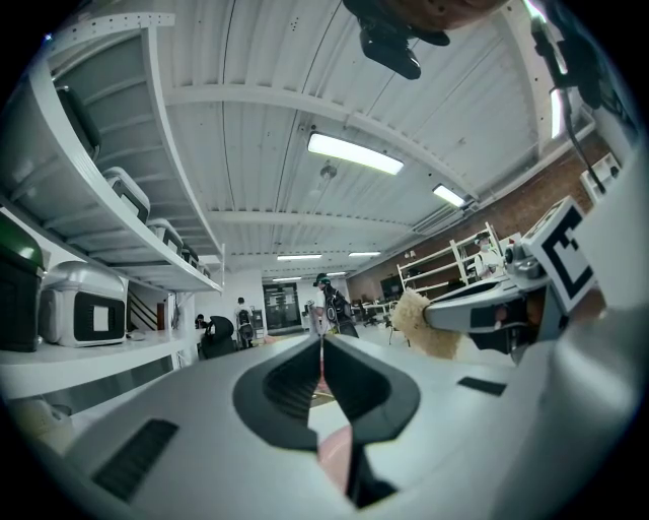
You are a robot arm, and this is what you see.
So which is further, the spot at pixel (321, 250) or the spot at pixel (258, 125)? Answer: spot at pixel (321, 250)
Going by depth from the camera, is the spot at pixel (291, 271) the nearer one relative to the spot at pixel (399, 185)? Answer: No
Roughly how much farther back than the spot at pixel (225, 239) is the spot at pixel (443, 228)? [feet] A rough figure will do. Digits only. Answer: 3
